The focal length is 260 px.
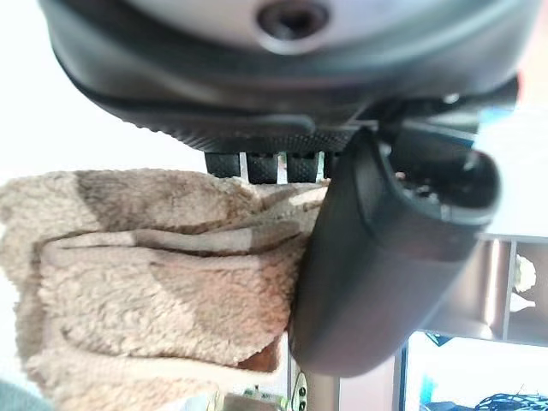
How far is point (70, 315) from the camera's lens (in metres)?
0.078

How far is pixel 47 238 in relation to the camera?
0.260ft

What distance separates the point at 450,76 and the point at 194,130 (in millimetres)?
57

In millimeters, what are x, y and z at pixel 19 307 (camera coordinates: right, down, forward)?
(-83, 28, 78)

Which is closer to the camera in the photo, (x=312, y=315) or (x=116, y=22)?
(x=116, y=22)

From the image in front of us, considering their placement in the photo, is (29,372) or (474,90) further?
(29,372)

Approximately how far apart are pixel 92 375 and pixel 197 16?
0.098 m

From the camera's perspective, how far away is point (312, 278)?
2.69 inches

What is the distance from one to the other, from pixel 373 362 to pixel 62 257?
0.095 metres

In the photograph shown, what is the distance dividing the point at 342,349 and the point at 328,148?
5.6cm

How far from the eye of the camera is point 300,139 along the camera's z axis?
72 millimetres

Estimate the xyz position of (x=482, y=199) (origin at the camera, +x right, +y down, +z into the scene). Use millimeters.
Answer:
(39, -3, 50)

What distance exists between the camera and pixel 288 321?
0.258 feet

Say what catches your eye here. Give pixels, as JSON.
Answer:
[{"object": "cloth", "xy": [154, 282]}]

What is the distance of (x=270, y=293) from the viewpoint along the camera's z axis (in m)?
0.076

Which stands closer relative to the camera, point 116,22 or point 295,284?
point 116,22

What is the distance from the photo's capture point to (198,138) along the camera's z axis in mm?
72

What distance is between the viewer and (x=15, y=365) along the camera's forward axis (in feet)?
0.488
